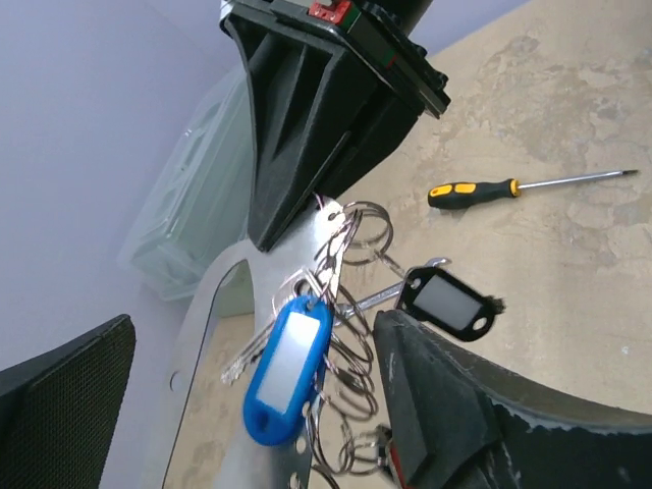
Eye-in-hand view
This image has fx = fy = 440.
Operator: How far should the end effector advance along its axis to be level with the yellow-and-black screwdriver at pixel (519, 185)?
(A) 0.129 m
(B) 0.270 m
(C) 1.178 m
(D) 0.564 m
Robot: B
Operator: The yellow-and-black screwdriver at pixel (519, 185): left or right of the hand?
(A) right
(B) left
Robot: A
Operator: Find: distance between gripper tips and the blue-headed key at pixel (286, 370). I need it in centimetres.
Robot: 2.0 cm
